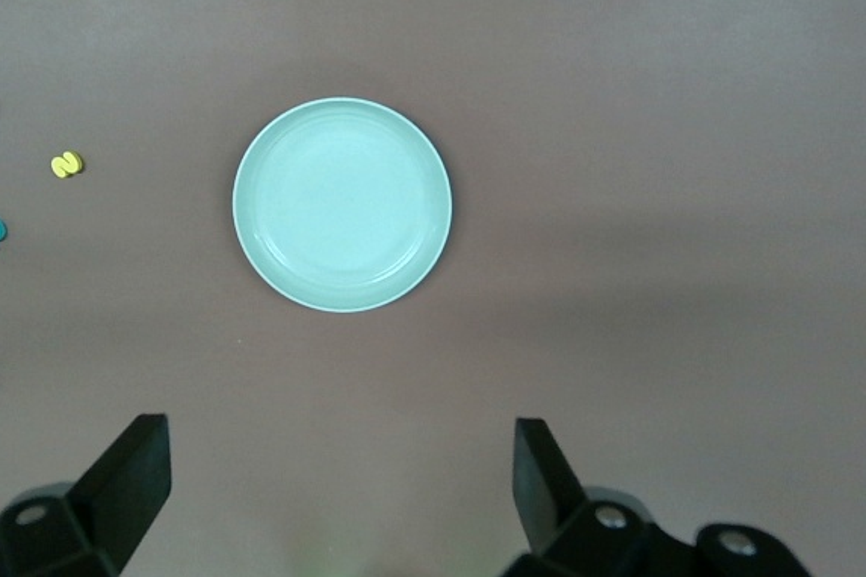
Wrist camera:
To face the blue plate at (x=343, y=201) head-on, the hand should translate 2.5 cm left and 3.0 cm up.
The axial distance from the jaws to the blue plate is 39.3 cm.
